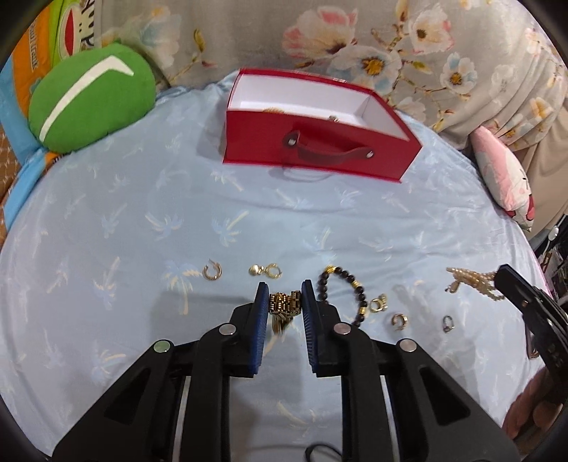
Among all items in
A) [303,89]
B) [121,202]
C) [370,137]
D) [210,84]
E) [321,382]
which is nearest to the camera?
[321,382]

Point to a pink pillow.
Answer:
(504, 177)

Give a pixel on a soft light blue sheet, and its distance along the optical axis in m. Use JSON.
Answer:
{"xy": [142, 220], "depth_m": 0.225}

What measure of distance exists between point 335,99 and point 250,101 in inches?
8.09

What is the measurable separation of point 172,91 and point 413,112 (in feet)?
2.513

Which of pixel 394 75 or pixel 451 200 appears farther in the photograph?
pixel 394 75

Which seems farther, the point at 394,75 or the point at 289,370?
the point at 394,75

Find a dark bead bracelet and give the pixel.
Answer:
(346, 294)

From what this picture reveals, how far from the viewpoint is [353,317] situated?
0.646ft

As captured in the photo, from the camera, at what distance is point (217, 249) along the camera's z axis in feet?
0.724

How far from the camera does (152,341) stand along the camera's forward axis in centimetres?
14.9

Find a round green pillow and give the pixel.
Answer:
(88, 103)

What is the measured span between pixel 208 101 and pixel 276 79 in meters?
0.161

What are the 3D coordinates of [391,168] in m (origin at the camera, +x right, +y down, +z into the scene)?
(0.192, -0.111, 0.348)

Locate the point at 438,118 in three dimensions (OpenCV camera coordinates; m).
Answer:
(0.546, -0.398, 0.552)

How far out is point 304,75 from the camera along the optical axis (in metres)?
0.404

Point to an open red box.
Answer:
(312, 149)

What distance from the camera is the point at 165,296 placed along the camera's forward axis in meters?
0.178

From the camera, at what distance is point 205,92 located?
0.431m

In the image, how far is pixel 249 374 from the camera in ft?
0.210

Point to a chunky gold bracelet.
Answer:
[284,302]

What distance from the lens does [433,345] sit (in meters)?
0.181

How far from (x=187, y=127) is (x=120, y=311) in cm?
34.6
